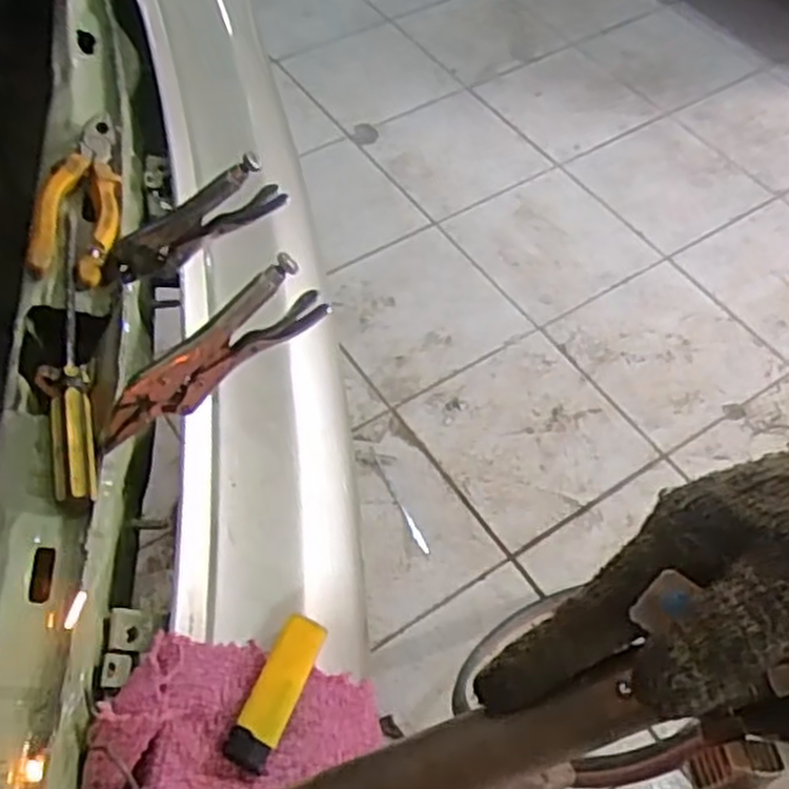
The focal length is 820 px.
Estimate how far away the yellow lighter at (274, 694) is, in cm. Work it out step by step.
Edges: (313, 620), (238, 767)
True span parallel to the image plane ≈ 8.5 cm
Span in the image = √((313 - 238)² + (767 - 620)²) = 165 px
Distance = focal length × true span / span in the image = 820 × 8.5 / 165 = 42.2 cm
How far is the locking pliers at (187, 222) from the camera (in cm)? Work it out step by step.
Edges: (104, 277), (259, 170)
True span parallel to the image plane ≈ 11.8 cm
Span in the image = √((259 - 104)² + (277 - 170)²) = 188 px
Distance = focal length × true span / span in the image = 820 × 11.8 / 188 = 51.5 cm
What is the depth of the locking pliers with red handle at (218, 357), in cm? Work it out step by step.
Edges: (105, 433), (297, 270)
True span parallel to the image plane ≈ 13.4 cm
Span in the image = √((297 - 105)² + (433 - 270)²) = 252 px
Distance = focal length × true span / span in the image = 820 × 13.4 / 252 = 43.6 cm
